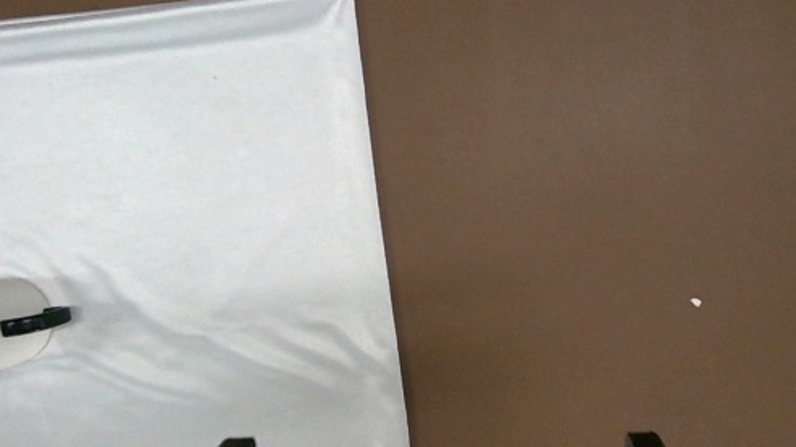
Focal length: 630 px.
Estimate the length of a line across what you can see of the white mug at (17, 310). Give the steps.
Physical size ≈ 8.5 cm
Edge pixels: (17, 279), (17, 363)
Apparent size = 363 - 279 = 84 px
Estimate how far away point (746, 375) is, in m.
0.62
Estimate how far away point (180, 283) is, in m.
0.63
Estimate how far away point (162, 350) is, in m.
0.64
